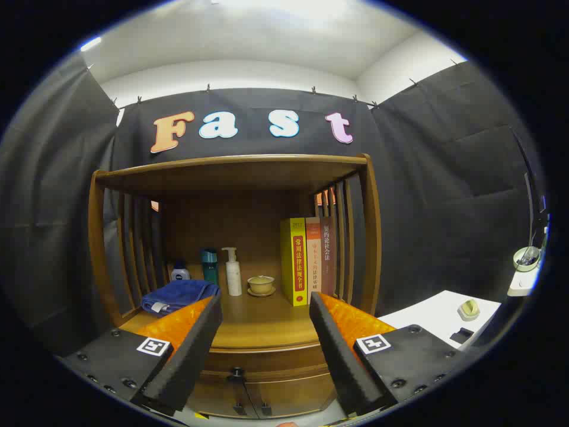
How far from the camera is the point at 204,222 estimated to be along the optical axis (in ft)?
2.146

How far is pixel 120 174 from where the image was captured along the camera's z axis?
280mm

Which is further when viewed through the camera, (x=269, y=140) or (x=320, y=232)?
(x=269, y=140)

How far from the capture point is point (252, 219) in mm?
685

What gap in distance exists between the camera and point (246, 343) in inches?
11.58

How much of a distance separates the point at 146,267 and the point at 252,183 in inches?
17.40

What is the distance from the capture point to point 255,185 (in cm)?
54.3

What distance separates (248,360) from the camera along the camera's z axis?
266 mm

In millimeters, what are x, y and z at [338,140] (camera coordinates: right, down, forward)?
(278, -421, 888)

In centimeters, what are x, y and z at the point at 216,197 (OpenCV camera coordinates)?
(-24.2, -6.6, 66.4)

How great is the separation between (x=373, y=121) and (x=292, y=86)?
0.538 m

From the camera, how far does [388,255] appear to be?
846mm

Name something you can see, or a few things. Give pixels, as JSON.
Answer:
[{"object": "drawer knob", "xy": [236, 373]}]

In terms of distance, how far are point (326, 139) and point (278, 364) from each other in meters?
0.991

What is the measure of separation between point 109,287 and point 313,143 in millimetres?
974

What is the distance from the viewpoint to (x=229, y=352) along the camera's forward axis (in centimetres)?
26.2

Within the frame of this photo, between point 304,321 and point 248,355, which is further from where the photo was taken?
point 304,321

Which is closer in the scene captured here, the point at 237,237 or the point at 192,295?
the point at 192,295
